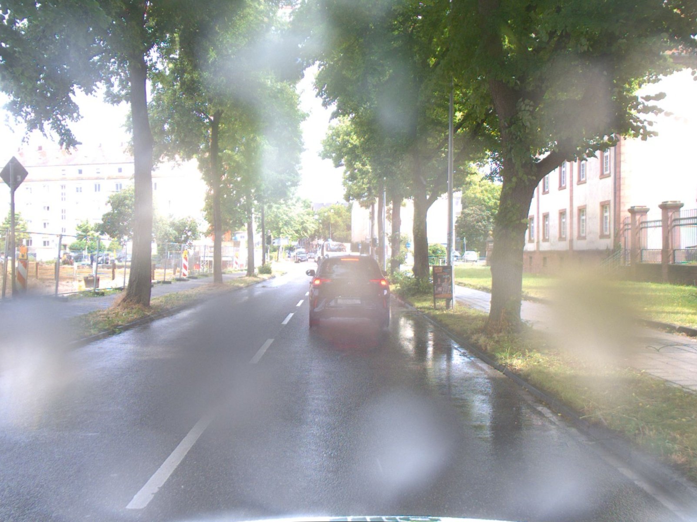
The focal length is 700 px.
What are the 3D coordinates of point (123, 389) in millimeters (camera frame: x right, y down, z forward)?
(-2726, 1492, 8541)

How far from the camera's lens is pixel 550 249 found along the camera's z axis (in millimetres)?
50485

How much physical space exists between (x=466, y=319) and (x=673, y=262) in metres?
19.6

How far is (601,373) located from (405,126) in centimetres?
1719

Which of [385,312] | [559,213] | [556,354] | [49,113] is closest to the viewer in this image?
[556,354]

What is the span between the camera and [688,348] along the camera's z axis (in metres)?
10.7

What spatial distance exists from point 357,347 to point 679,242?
25161mm

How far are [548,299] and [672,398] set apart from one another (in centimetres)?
1543

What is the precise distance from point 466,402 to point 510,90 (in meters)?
6.10

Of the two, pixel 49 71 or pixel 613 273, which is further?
pixel 613 273

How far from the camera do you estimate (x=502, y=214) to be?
1268cm

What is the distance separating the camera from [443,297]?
19.9 m

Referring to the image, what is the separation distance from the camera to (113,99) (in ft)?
75.6

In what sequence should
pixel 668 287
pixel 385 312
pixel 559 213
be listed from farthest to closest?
pixel 559 213, pixel 668 287, pixel 385 312

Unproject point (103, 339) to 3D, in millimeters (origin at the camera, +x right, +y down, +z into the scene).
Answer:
(-4874, 1492, 14026)

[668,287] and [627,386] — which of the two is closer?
[627,386]

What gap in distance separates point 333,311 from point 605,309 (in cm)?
895

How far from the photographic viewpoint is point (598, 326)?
15.1 metres

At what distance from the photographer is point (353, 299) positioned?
47.6ft

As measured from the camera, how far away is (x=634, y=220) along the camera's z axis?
3620 centimetres

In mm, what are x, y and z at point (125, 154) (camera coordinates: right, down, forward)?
(-9651, -4417, 30382)

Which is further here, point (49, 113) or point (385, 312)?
point (49, 113)

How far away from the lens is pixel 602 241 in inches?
1606
